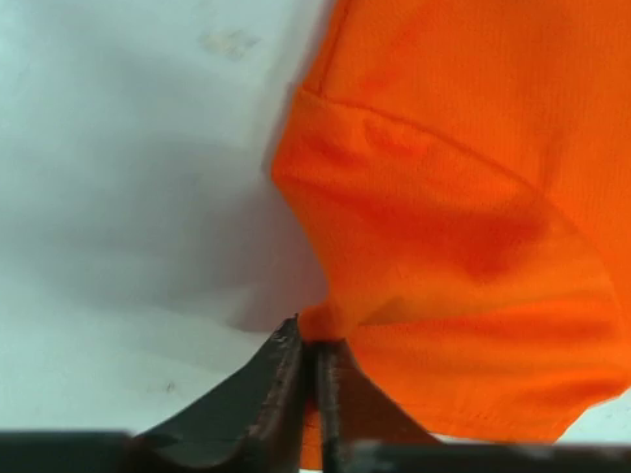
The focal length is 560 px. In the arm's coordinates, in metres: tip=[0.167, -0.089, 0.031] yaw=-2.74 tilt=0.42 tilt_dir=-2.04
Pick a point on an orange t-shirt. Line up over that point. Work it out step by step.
Orange t-shirt: pixel (579, 165)
Where the gripper would land: (286, 280)
Offset right in the picture ≈ 0.096 m
Offset up in the picture ≈ 0.024 m
Picture right, in the arm's axes = (cos(yaw), sin(yaw)) = (cos(-2.74), sin(-2.74)) = (-0.920, -0.391)
Picture up, in the arm's axes = (-sin(yaw), cos(yaw)) = (0.391, -0.920)
Move = offset right × picture right + offset up × picture up = 0.096 × (-0.920, -0.391) + 0.024 × (0.391, -0.920) = (-0.079, -0.060) m
Target = tip + move = (0.167, -0.089) + (-0.079, -0.060) = (0.088, -0.149) m
Distance to move = √((-0.079)² + (-0.060)²) = 0.099 m
Lined up to begin with (within 0.02 m)? 0.099 ≥ 0.02, so no
